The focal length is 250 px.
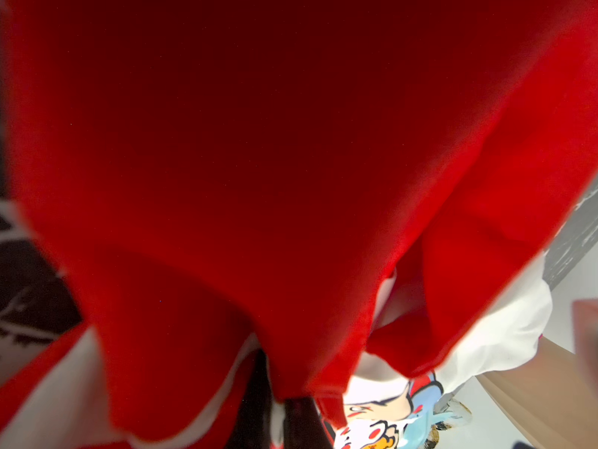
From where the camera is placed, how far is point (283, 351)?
0.261 ft

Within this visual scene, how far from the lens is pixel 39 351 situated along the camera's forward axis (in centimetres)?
5.7

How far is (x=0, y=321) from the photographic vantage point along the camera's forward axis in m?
0.051

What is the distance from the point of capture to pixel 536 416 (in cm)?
35.1

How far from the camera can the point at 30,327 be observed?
55 mm

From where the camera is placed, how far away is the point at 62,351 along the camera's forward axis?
0.058 meters

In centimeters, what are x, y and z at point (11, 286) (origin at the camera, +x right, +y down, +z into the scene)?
(-6.5, 1.3, 5.1)

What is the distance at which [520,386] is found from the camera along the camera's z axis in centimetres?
36.5

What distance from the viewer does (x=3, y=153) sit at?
4.6 cm

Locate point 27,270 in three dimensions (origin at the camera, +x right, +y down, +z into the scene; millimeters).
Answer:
(-62, 10, 52)

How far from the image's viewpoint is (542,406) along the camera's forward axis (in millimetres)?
348

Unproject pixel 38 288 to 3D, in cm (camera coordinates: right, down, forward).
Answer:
(-6.2, 1.4, 5.4)
